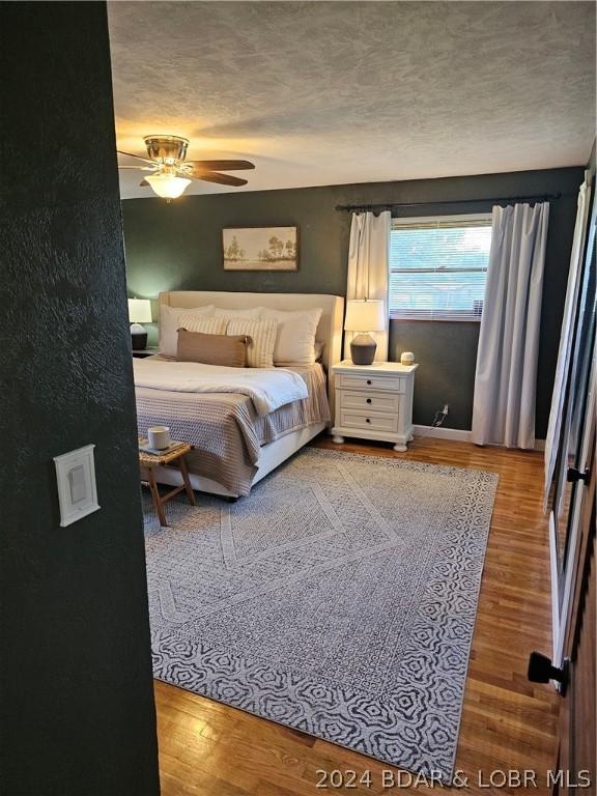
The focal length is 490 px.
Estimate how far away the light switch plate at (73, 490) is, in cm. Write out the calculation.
Edge pixels: (73, 450), (80, 520)
Real span ≈ 12.6 cm
Span in pixels = √((80 − 73)² + (520 − 450)²) = 70 px
Depth = focal length × real span / span in pixels = 490 × 12.6 / 70 = 88.2 cm
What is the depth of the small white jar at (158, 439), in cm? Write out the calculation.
Edge pixels: (158, 425), (158, 451)
Real span ≈ 15.8 cm
Span in pixels = 451 − 425 = 26 px
Depth = focal length × real span / span in pixels = 490 × 15.8 / 26 = 297.8 cm
